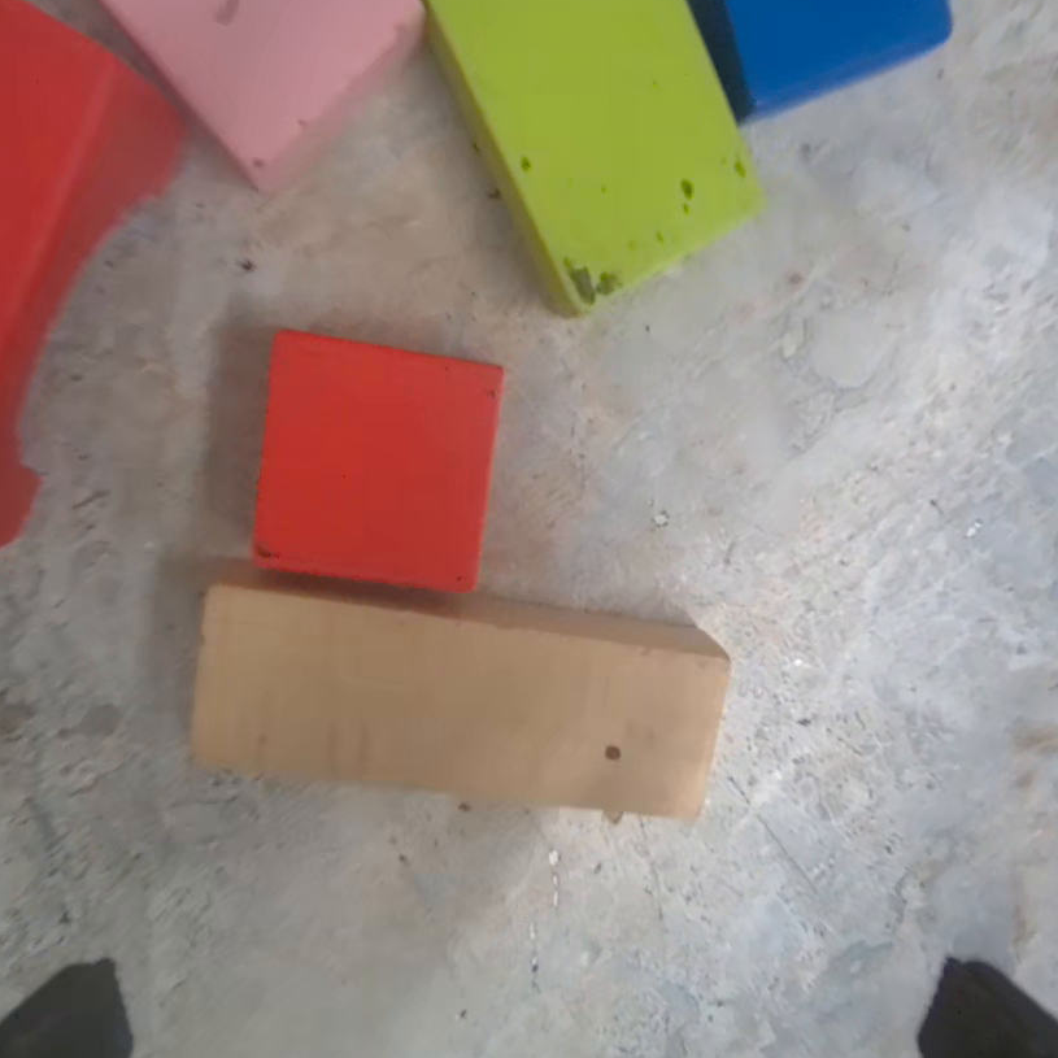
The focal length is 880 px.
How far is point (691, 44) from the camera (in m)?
0.116
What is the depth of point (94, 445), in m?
0.125
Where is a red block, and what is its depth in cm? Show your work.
Pixel: (375, 466)
Edges: (263, 447), (489, 477)
Size in the image = sqrt((489 - 263)**2 + (477 - 447)**2) = 228 px
Actual size ~ 3.0 cm
Depth = focal length * actual size / size in the image = 880 * 3.0 / 228 = 11.6 cm
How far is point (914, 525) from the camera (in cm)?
14.8
